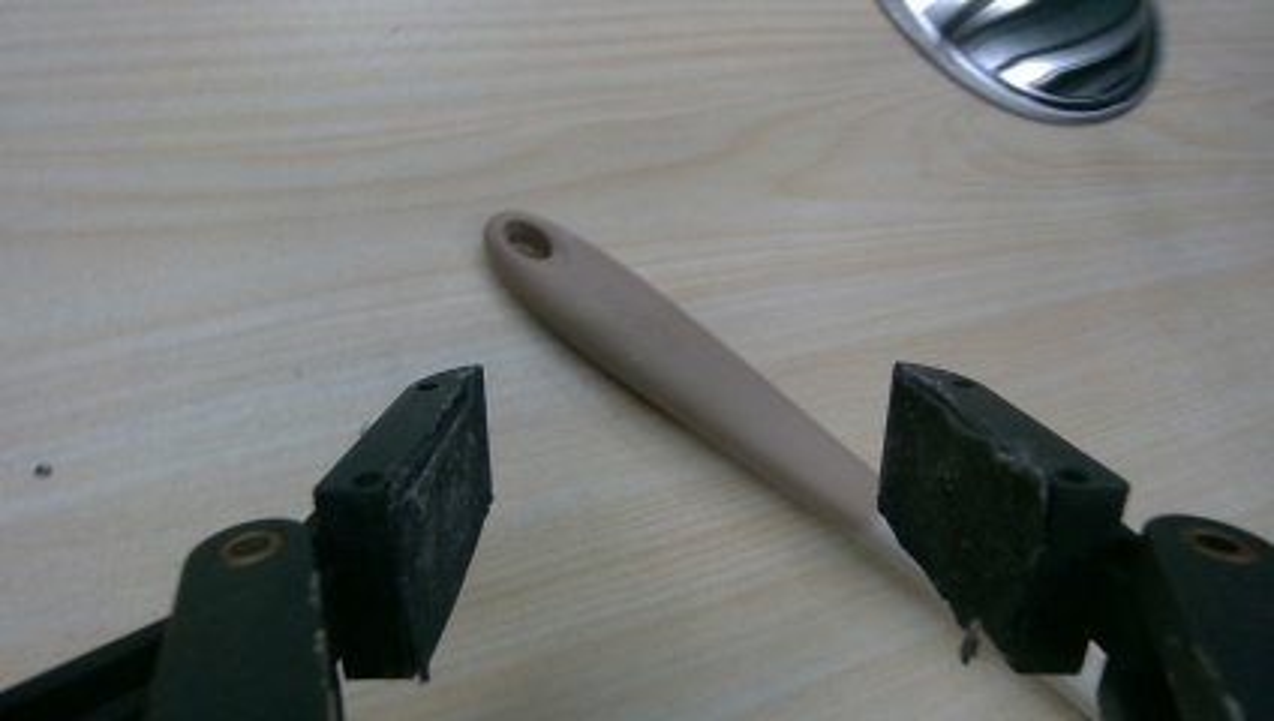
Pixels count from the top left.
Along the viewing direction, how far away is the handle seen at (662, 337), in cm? 16.7 cm
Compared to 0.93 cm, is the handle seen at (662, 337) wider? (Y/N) Y
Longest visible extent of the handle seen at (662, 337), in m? 0.123 m
